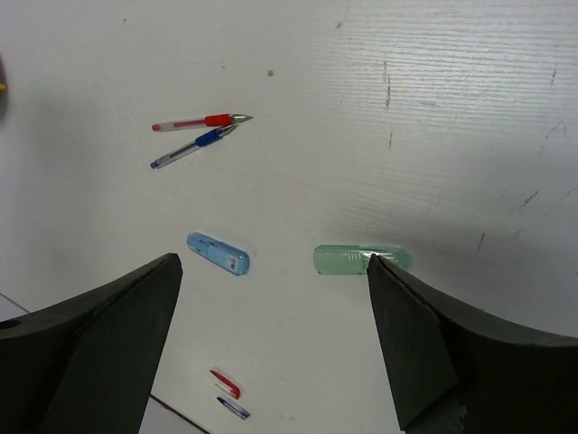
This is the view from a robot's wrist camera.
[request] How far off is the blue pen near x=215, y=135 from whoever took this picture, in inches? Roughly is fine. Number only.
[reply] 14
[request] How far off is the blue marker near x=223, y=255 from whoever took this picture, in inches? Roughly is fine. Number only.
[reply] 15
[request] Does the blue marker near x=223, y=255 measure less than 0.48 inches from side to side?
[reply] No.
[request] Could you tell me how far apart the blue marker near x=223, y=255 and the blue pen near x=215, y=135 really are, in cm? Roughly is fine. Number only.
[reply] 13
